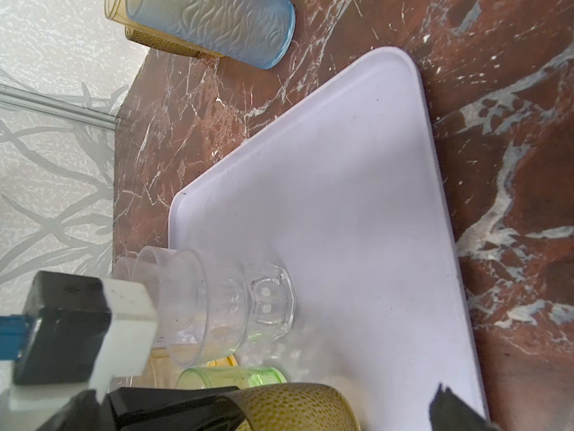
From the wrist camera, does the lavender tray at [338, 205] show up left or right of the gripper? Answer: right
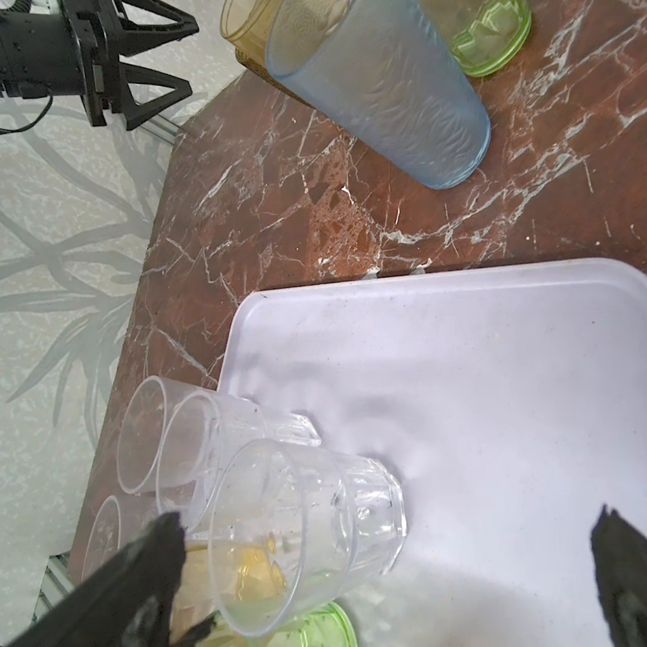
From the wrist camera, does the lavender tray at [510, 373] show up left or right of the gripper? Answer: right
